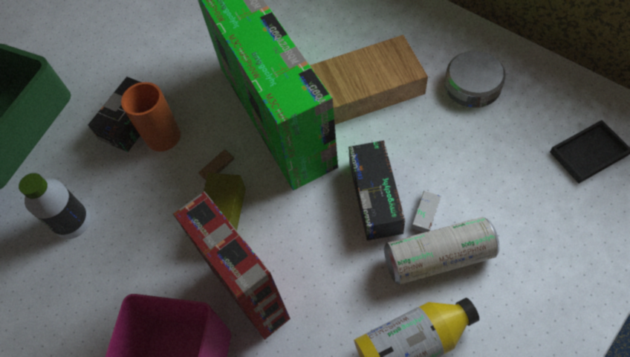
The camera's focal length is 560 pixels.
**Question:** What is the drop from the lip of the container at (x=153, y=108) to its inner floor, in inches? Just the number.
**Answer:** 3

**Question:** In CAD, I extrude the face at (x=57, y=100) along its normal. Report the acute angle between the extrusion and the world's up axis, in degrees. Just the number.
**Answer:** 90

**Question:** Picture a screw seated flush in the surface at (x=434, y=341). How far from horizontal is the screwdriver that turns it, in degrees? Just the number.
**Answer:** 57

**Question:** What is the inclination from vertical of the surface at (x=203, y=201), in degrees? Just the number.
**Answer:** 90

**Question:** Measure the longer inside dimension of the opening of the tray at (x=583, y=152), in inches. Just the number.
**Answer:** 3

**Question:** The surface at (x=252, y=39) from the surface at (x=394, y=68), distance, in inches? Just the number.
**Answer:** 9

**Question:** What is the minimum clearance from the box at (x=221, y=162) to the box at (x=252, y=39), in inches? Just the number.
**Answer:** 2

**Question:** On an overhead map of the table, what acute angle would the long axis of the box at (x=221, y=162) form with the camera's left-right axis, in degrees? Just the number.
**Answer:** 47

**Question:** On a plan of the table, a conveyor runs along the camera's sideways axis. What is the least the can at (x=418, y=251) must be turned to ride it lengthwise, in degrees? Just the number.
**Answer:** 15

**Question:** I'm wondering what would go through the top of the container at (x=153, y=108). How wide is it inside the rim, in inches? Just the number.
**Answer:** 2

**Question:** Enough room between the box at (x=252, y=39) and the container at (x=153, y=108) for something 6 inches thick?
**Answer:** no

